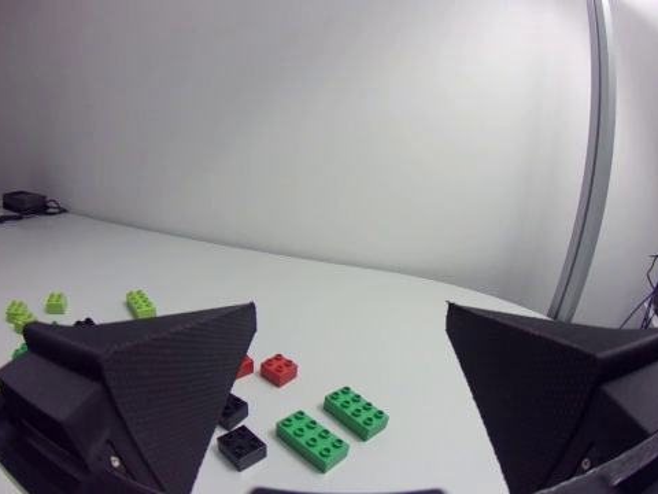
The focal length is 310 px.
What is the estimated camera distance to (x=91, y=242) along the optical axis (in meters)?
0.628

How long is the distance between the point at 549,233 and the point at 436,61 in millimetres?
592

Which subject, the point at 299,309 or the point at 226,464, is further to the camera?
the point at 299,309

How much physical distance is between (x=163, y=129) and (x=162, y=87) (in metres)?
0.128

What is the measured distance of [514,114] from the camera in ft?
2.224

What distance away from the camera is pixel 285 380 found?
13.14 inches

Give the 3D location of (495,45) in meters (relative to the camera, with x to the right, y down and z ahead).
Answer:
(0.441, -0.543, 0.626)

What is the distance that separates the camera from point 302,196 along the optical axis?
78.0 cm

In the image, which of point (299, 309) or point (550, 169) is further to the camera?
point (550, 169)

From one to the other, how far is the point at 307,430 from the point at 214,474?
96mm

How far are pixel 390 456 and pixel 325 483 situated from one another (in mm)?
70

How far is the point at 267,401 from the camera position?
0.303m

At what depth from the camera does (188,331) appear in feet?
0.224

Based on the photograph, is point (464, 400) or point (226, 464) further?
point (464, 400)

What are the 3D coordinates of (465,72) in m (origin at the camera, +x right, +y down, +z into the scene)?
(0.346, -0.452, 0.660)

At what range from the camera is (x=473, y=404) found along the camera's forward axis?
1.047 ft

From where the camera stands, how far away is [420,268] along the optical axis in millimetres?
815
